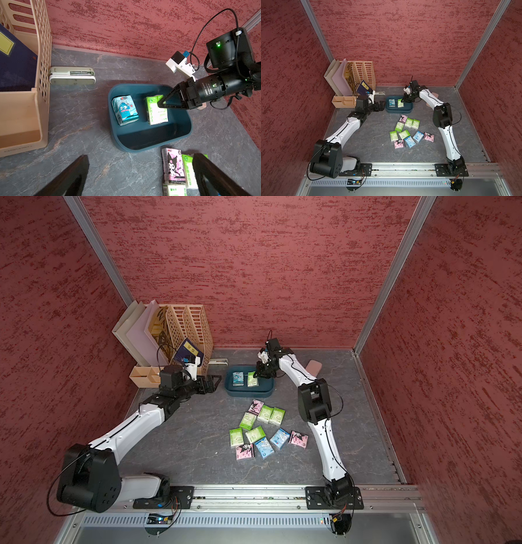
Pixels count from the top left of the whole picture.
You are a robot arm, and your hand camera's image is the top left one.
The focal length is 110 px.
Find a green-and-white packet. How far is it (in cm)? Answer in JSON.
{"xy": [155, 115], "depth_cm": 31.0}
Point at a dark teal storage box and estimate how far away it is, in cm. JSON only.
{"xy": [148, 147], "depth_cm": 23.5}
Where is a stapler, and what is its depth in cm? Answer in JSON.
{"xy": [72, 75], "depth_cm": 28.8}
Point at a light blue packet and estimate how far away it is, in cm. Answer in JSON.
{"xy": [125, 109], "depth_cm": 29.2}
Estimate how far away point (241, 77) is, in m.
0.232
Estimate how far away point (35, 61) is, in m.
0.250
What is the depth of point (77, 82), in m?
0.300
